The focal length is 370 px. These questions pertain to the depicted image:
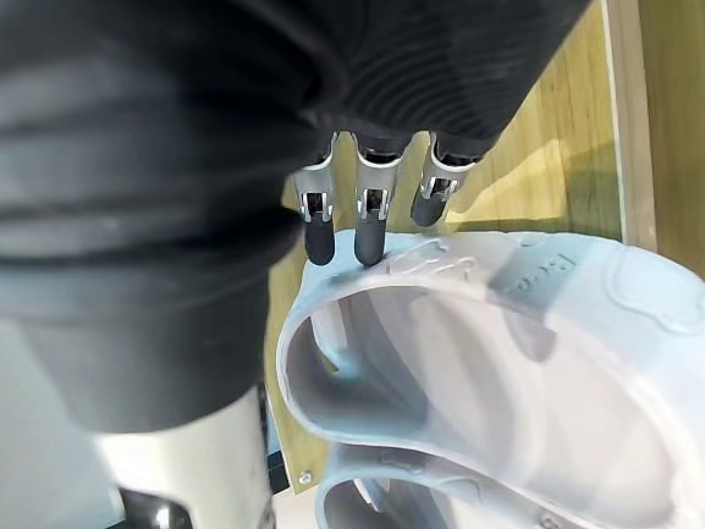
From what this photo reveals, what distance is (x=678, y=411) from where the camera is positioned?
10.4cm

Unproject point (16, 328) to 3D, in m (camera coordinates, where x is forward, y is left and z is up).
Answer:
(0.229, 0.212, -0.040)

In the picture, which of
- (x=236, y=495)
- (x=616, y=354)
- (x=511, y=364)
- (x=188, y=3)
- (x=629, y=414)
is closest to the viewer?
(x=188, y=3)

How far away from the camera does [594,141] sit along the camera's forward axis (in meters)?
0.140

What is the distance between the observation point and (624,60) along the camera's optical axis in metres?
0.129

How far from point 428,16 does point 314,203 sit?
0.271 ft

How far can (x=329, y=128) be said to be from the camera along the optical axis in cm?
7.2

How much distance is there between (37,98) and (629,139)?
16.7 centimetres

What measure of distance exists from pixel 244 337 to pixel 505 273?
10.9cm

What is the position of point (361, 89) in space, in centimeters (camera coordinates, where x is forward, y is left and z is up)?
(6.3, -0.1, 2.9)

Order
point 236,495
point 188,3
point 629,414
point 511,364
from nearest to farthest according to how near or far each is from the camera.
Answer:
1. point 188,3
2. point 236,495
3. point 629,414
4. point 511,364

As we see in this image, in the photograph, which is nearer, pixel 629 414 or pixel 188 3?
pixel 188 3

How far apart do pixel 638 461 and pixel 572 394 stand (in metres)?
0.030

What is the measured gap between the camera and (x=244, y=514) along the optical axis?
69mm

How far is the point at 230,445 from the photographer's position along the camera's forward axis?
0.063 m

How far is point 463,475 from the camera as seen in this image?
0.576 feet

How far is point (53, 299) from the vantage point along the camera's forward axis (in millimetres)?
44

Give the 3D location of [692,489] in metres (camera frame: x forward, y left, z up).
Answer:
(0.105, -0.100, -0.066)

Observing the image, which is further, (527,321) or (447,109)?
(527,321)

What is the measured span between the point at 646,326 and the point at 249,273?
0.127 m

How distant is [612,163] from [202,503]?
0.542ft

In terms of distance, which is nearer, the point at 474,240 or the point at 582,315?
the point at 582,315

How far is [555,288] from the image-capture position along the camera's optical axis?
0.425ft
